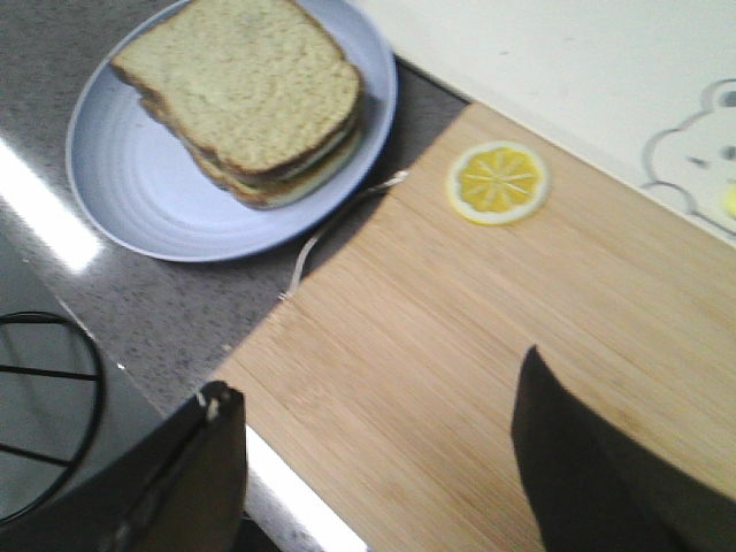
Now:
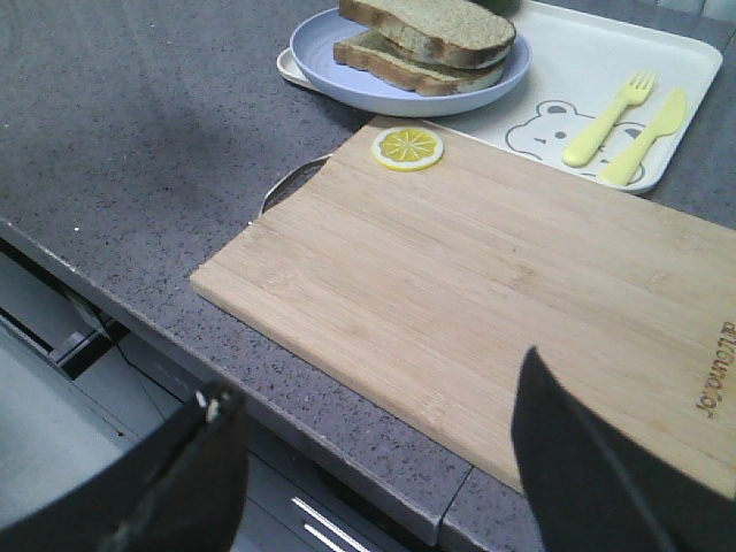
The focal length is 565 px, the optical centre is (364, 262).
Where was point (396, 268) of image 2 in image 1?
[453, 397]
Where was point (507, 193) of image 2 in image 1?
[627, 279]
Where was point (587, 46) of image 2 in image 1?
out of view
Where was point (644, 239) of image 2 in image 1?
out of view
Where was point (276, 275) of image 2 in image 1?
[306, 388]
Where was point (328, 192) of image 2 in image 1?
[380, 254]
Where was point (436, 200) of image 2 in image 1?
[522, 282]
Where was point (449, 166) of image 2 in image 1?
[551, 219]
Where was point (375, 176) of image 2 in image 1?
[444, 230]
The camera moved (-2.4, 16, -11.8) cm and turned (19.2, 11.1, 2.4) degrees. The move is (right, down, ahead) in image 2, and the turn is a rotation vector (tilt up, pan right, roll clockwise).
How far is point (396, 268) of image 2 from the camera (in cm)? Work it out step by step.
Same point in image 1: (453, 397)
Lens distortion: small
Without the rotation = (453, 397) rotated by (-19.2, -11.1, -2.4) degrees = (358, 618)
Disparity in y = 618 - 268 = 350 px
Pixels from centre = 618 - 262 = 356 px
Depth = (focal length · move down - pixels from centre · move ahead) / disparity = (565 · 16 - 356 · (-11.8)) / 350 = (9040 - (-4200.8)) / 350 = 13240.8 / 350 = 37.8 cm
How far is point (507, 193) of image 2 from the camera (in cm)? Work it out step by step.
Same point in image 1: (627, 279)
Lens distortion: small
Without the rotation = (627, 279) rotated by (-19.2, -11.1, -2.4) degrees = (519, 461)
Disparity in y = 461 - 193 = 268 px
Pixels from centre = 461 - 262 = 199 px
Depth = (focal length · move down - pixels from centre · move ahead) / disparity = (565 · 16 - 199 · (-11.8)) / 268 = (9040 - (-2348.2)) / 268 = 11388.2 / 268 = 42.5 cm
